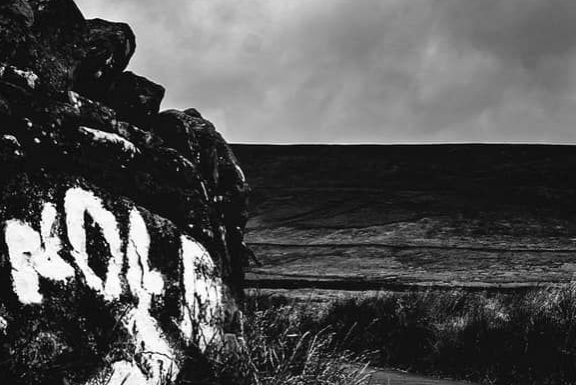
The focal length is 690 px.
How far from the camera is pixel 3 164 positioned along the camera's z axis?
2615mm

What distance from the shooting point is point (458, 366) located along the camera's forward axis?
7.65 meters

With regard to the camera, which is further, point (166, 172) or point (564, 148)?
point (564, 148)

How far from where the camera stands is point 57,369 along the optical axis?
8.09ft

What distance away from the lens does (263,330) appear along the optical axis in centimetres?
375

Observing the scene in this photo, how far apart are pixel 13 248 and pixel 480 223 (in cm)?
1220

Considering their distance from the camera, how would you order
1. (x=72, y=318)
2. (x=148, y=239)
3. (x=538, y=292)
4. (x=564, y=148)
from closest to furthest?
(x=72, y=318) < (x=148, y=239) < (x=538, y=292) < (x=564, y=148)

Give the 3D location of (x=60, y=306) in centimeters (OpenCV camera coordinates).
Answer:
(-83, 42, 259)

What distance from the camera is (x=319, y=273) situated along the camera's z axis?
1118 centimetres

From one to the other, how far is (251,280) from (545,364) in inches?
206

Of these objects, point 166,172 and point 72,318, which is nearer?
point 72,318

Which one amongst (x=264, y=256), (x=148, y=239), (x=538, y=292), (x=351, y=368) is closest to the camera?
(x=148, y=239)

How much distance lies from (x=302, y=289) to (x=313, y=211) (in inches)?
250

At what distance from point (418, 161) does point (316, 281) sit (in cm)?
1063

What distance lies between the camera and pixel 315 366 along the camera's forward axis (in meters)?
3.30

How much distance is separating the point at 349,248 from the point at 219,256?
9.45 m

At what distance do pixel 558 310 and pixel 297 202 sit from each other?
426 inches

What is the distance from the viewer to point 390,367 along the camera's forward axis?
835 cm

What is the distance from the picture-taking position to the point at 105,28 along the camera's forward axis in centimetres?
365

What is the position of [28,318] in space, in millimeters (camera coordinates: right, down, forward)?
(-902, 437, 2474)

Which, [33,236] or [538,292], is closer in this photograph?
[33,236]

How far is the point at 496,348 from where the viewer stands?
7.42 m

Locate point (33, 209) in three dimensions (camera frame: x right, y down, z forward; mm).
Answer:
(-964, 63, 2683)
